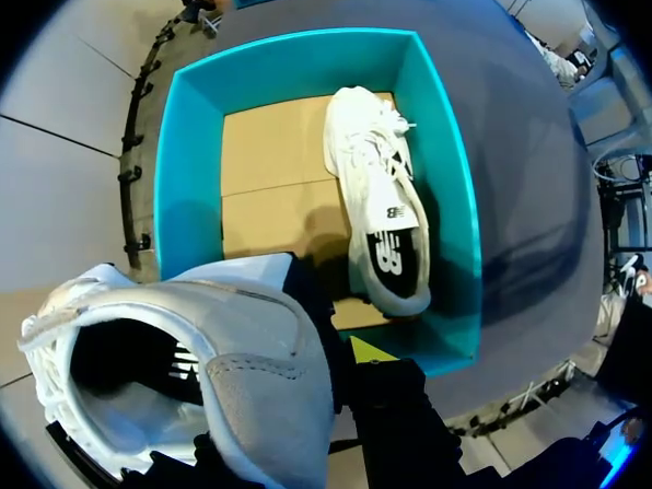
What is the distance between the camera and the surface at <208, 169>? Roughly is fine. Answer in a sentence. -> Looking through the camera, the surface at <208, 169> is about 11in away.
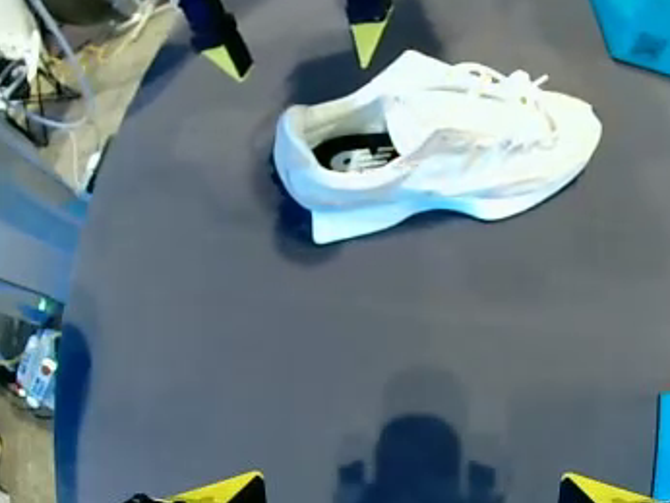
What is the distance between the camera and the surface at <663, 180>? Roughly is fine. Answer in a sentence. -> Looking through the camera, the surface at <663, 180> is about 13in away.
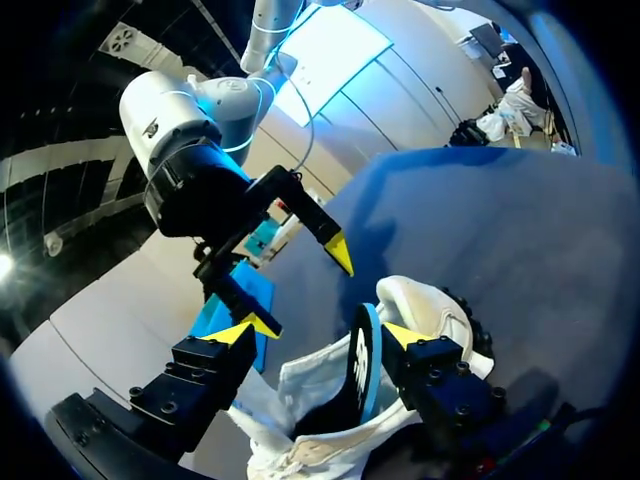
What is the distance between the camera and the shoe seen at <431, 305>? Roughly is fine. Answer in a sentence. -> Looking through the camera, the shoe seen at <431, 305> is about 4in away.
